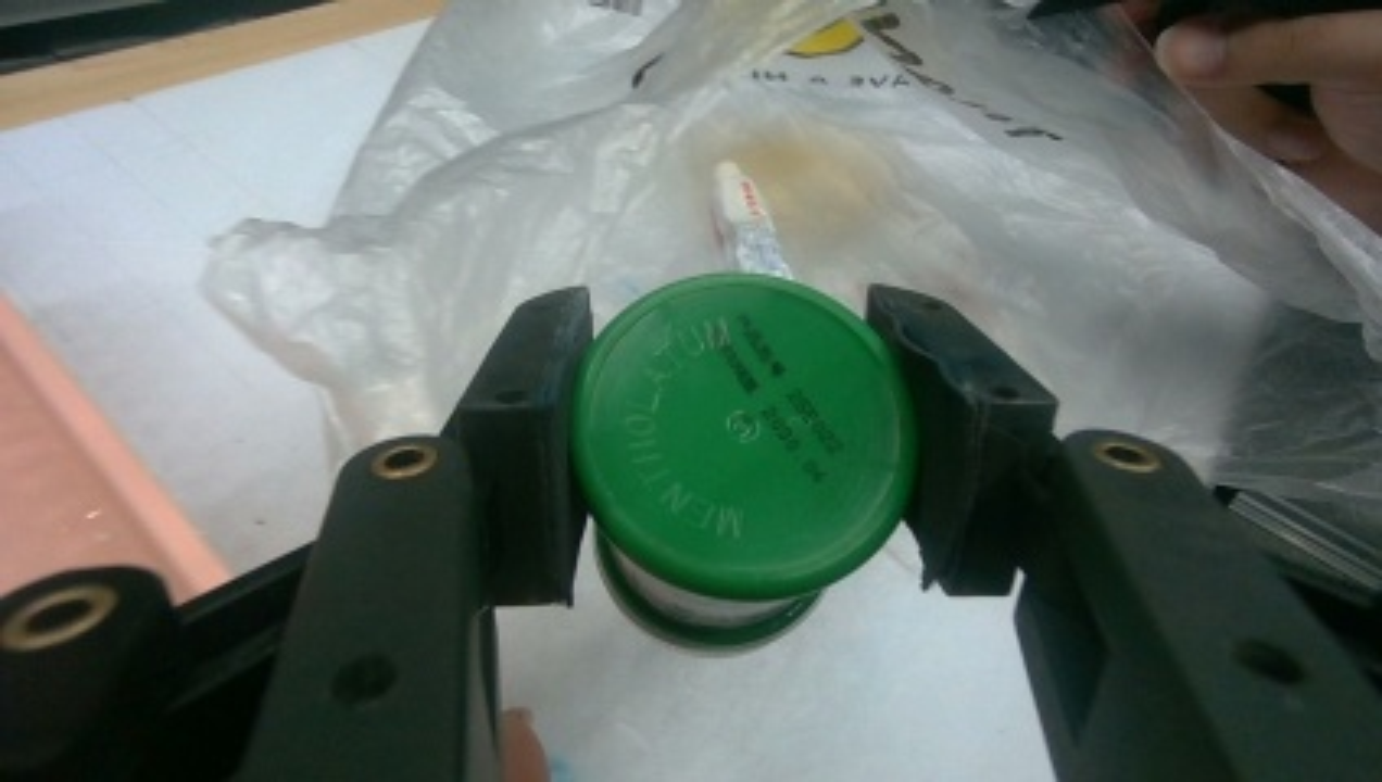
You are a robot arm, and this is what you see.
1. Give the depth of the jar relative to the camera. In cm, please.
Looks like 7 centimetres.
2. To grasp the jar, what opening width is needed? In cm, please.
4 centimetres
